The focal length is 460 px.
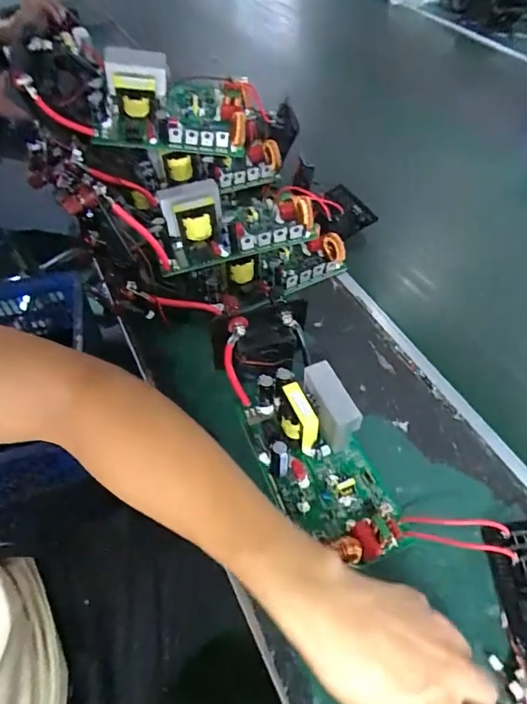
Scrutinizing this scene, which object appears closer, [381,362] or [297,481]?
[297,481]

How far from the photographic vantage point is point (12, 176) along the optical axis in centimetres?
108.7

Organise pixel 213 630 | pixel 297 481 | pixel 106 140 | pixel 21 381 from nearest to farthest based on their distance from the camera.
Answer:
pixel 21 381
pixel 297 481
pixel 213 630
pixel 106 140

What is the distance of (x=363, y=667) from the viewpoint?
259 mm

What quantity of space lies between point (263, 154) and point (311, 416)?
0.408 meters

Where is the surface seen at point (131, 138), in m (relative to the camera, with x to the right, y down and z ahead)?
(-0.169, -0.271, 0.586)

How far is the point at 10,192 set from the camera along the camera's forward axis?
1.134m

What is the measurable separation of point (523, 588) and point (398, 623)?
13.6 cm

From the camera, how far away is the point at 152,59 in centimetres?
58.1

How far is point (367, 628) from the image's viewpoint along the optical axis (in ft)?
0.880

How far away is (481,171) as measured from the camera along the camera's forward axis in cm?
153.4

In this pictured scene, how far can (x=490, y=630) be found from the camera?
34.8 cm

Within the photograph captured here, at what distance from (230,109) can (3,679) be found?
0.641m

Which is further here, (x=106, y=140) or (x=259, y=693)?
(x=106, y=140)

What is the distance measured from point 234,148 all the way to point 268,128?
0.128 m

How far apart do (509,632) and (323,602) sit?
0.180m

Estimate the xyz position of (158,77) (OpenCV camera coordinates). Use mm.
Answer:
(-131, -343, 574)

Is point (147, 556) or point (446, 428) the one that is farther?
point (147, 556)

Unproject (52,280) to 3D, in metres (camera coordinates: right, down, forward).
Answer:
(-0.656, -0.221, 1.431)

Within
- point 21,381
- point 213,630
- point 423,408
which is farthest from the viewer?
point 213,630

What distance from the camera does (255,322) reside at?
456 millimetres

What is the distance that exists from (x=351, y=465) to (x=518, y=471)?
15.8 cm

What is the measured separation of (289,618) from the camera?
0.890 feet
